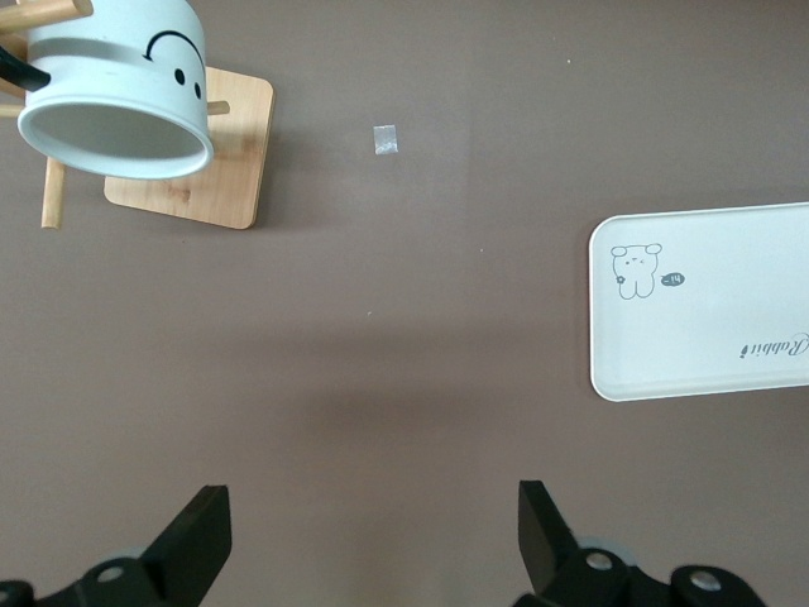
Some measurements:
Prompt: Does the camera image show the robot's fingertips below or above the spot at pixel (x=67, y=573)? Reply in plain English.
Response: In the camera image, the robot's fingertips are above the spot at pixel (x=67, y=573).

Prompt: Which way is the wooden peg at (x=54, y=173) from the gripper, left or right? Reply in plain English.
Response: Relative to the gripper, the wooden peg at (x=54, y=173) is on the left.

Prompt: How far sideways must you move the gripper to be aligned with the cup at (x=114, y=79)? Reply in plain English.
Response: Laterally, the cup at (x=114, y=79) lies away from the gripper tips by 136 mm to the left.

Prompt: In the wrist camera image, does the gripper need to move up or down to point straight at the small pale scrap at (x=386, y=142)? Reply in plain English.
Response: In this camera frame, the fingers aim at the small pale scrap at (x=386, y=142) once they move up.

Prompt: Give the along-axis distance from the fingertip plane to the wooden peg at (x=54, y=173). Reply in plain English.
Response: The fingertips would draw even with the wooden peg at (x=54, y=173) after a forward move of 147 mm.

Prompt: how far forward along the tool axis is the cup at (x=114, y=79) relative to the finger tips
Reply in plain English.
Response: The forward distance from the fingertips along the gripper's axis to the cup at (x=114, y=79) is 91 mm.

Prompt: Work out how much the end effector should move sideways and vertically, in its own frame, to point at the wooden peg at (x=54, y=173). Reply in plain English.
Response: In the gripper's own frame, pointing the fingers straight at the wooden peg at (x=54, y=173) calls for a shift of 208 mm to the left and 133 mm up.

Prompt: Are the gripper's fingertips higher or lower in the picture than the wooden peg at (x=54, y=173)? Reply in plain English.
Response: In the picture, the gripper's fingertips appear lower than the wooden peg at (x=54, y=173).

